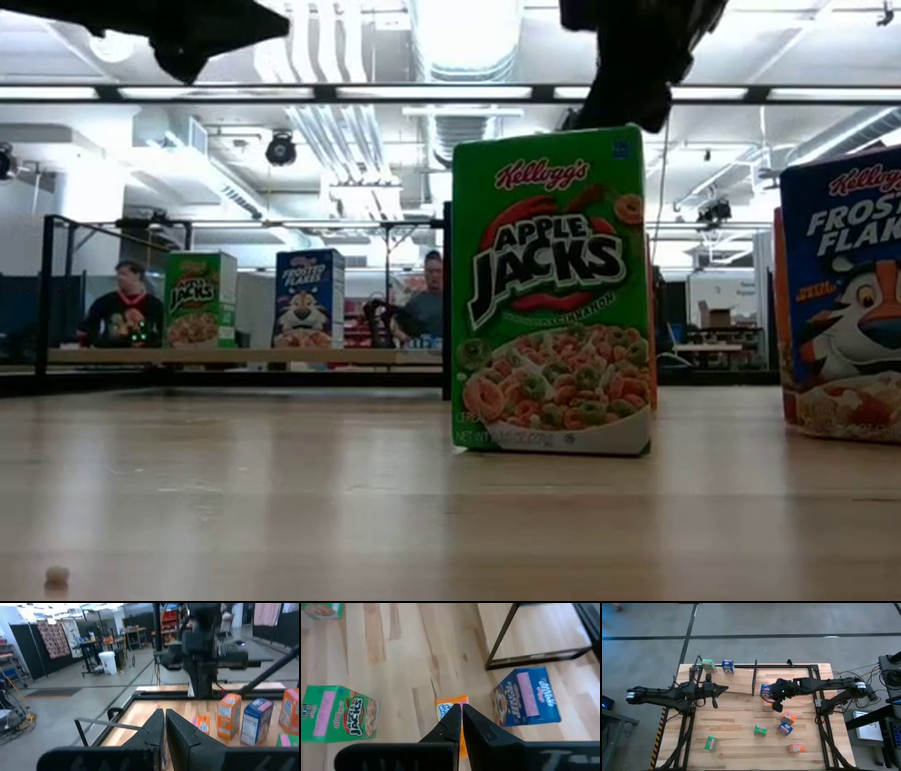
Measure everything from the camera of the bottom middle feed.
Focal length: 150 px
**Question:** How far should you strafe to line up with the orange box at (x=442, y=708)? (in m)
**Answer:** left 0.020 m

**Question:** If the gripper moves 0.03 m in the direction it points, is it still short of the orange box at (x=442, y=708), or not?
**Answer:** yep

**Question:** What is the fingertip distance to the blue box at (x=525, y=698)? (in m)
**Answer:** roughly 0.111 m

